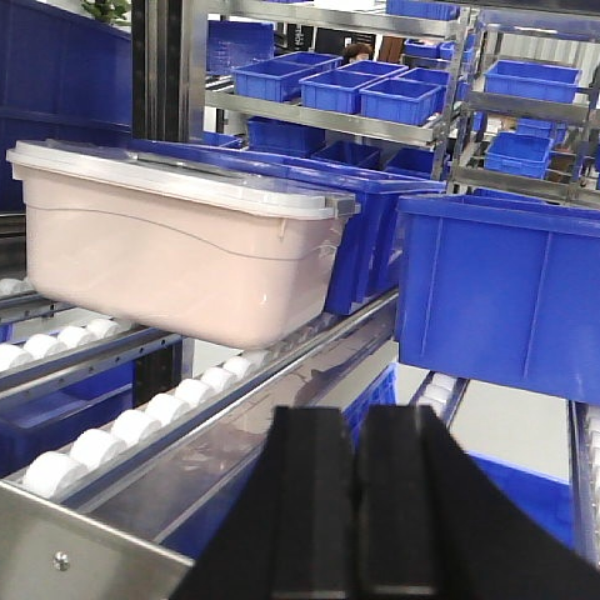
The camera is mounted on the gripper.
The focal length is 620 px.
Along whichever side is longest, how long is the white bin at (180,256)?
(A) 30.1 centimeters
(B) 110.8 centimeters
(C) 71.8 centimeters
(D) 46.5 centimeters
Answer: (A)
